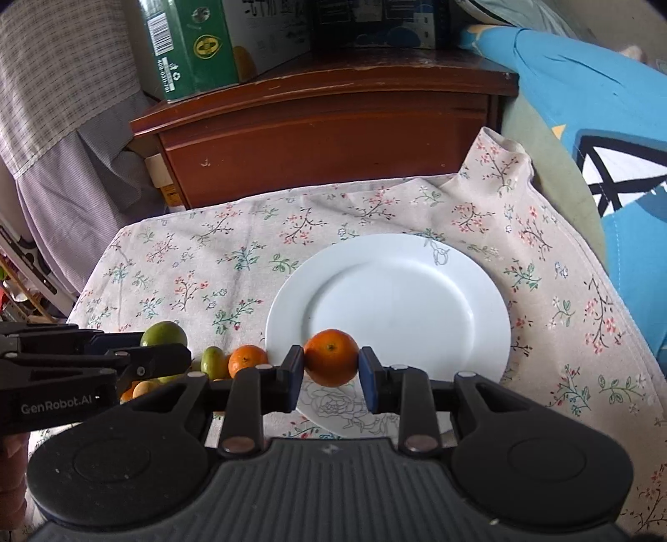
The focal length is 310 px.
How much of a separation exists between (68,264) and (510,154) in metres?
0.838

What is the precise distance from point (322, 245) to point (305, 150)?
0.130 m

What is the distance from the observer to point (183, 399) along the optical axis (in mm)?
71

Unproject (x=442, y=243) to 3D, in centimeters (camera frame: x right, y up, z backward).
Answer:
(11.3, 3.7, -29.3)

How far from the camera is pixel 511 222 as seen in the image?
294 millimetres

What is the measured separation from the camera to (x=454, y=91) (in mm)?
271

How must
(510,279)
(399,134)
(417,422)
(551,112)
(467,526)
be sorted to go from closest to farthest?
(467,526)
(417,422)
(551,112)
(510,279)
(399,134)

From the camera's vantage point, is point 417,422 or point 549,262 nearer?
point 417,422

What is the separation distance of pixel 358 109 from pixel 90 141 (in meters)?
0.508

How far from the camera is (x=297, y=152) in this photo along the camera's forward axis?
36.7 centimetres

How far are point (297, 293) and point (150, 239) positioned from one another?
275mm

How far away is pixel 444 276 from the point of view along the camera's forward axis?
274 mm

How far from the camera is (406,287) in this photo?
0.279 meters

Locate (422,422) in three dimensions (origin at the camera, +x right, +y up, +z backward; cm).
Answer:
(2.2, -3.3, -6.5)

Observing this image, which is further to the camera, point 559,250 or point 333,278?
point 333,278

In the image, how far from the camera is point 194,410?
0.228 feet

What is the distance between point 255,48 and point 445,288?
0.352 metres

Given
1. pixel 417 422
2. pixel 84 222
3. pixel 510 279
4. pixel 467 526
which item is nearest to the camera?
pixel 467 526

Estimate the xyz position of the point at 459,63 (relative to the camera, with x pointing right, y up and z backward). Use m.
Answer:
(0.148, 0.248, -0.268)

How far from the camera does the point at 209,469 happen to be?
48mm

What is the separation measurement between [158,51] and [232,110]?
0.442 ft

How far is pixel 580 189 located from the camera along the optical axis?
175 mm

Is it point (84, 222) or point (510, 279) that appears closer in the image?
point (510, 279)
